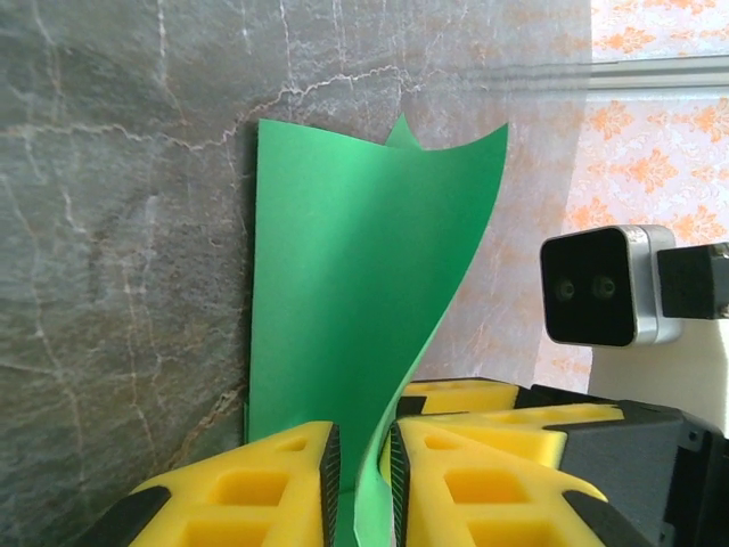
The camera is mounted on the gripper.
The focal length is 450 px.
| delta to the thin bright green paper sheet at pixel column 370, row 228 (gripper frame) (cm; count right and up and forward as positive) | [0.1, 3.4, 3.7] |
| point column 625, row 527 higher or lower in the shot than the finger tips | lower |
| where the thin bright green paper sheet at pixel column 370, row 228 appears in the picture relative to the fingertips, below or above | above |
